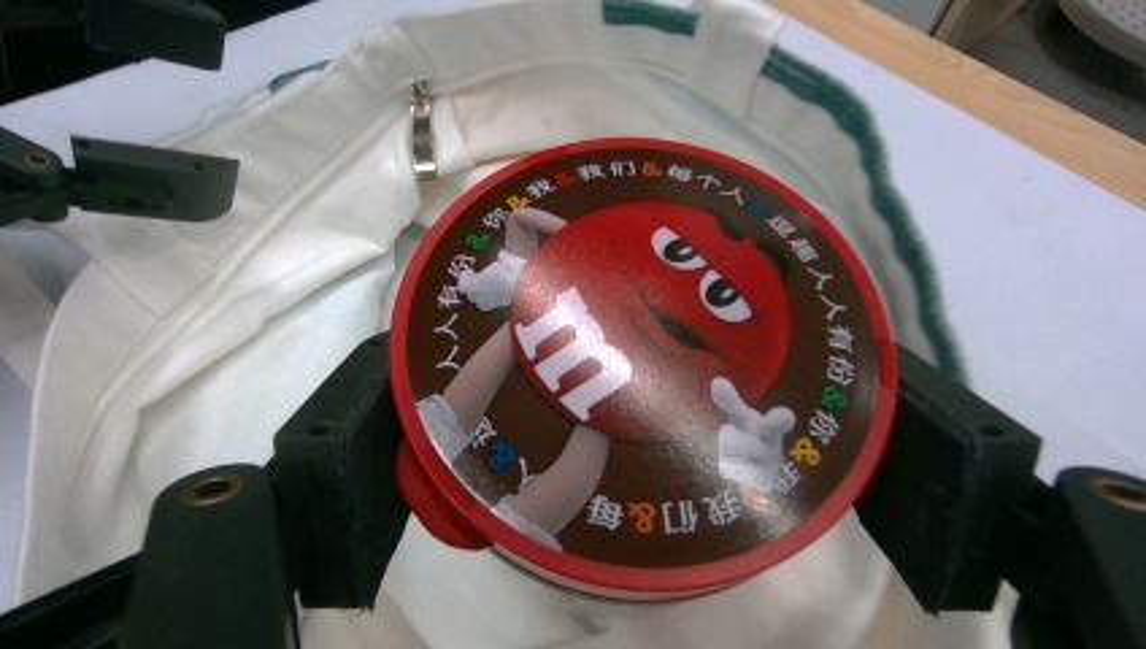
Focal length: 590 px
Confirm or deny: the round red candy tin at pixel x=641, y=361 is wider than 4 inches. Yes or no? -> No.
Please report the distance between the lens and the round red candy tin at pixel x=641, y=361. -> The camera is 78 millimetres from the round red candy tin at pixel x=641, y=361.
